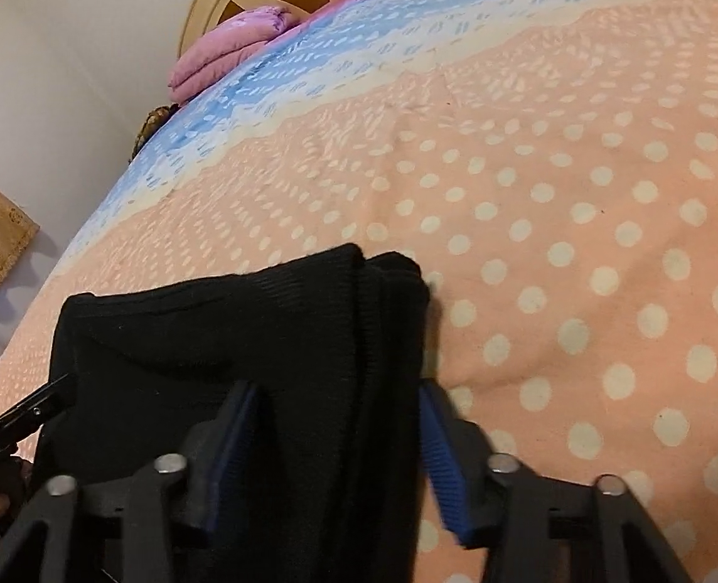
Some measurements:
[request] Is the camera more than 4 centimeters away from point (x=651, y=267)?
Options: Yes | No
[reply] Yes
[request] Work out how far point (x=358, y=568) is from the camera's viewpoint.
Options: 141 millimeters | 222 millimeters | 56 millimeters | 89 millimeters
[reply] 89 millimeters
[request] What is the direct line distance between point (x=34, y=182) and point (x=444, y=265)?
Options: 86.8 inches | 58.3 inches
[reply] 86.8 inches
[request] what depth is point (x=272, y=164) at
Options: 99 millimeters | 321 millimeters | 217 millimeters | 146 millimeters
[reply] 321 millimeters
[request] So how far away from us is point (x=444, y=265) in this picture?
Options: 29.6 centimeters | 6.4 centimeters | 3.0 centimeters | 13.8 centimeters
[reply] 13.8 centimeters
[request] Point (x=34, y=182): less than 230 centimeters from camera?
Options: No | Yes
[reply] Yes
